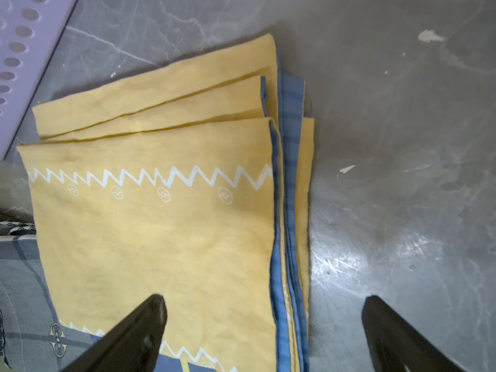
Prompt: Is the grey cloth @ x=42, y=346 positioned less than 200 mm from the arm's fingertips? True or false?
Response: False

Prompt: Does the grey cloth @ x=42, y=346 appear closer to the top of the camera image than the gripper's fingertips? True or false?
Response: False

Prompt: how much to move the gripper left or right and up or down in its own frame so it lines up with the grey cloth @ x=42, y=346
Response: 295 mm left, 219 mm down

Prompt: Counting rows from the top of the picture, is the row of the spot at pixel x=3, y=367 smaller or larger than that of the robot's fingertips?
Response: Larger

